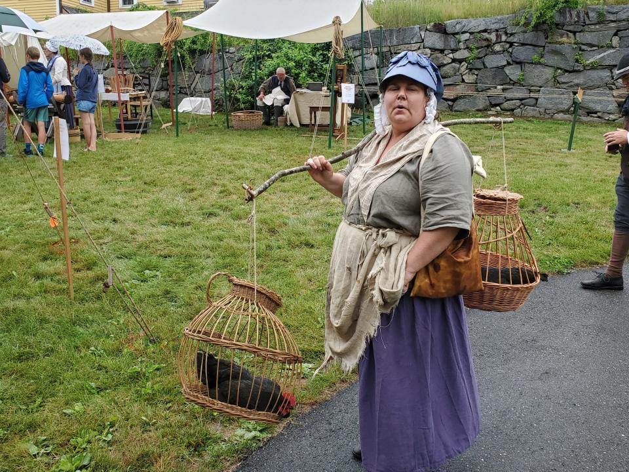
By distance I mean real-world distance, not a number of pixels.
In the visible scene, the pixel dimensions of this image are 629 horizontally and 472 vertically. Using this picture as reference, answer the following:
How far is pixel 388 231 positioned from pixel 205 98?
41.8ft

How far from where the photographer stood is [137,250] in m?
5.05

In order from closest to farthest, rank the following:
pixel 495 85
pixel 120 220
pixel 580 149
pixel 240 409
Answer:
pixel 240 409, pixel 120 220, pixel 580 149, pixel 495 85

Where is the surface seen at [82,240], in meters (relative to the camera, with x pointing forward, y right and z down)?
(5.21, -2.25, 0.04)

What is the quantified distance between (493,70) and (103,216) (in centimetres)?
1066

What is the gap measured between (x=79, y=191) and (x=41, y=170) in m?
1.51

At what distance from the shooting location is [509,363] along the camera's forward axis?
11.1 feet

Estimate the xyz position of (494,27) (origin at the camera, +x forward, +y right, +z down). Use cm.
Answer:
(1320, 443, -513)

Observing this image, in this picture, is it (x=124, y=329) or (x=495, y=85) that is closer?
(x=124, y=329)

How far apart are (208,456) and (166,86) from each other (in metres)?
16.6

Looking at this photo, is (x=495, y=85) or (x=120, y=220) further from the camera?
(x=495, y=85)

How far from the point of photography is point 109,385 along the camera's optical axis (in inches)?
119

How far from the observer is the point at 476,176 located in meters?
7.21

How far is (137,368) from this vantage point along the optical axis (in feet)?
10.3

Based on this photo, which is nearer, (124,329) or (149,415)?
(149,415)

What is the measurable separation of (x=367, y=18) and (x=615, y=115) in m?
6.08

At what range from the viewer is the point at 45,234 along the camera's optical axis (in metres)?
5.36

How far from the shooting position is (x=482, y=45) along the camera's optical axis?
1327 centimetres

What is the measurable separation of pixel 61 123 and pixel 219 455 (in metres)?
2.36

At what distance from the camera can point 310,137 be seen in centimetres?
1084

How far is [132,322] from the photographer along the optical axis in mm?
3701

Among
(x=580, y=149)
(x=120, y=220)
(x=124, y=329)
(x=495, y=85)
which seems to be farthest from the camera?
(x=495, y=85)

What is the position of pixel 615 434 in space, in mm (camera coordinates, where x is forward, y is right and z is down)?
(2705, 1521, 1001)
